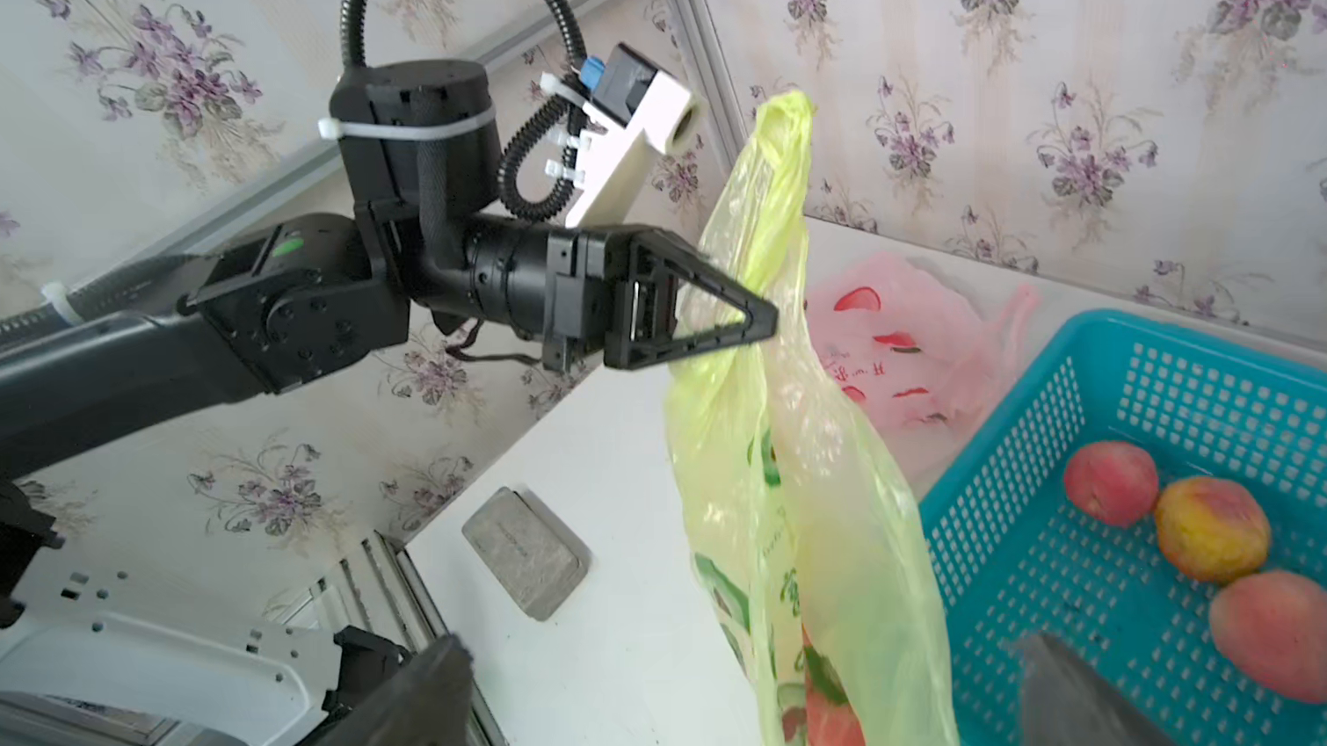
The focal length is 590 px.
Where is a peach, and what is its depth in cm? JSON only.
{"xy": [1276, 618], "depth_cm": 37.4}
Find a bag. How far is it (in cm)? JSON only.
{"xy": [913, 354], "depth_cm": 68.2}
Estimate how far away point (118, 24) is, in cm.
50.1
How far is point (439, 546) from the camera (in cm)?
71.2
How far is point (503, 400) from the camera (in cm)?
84.9
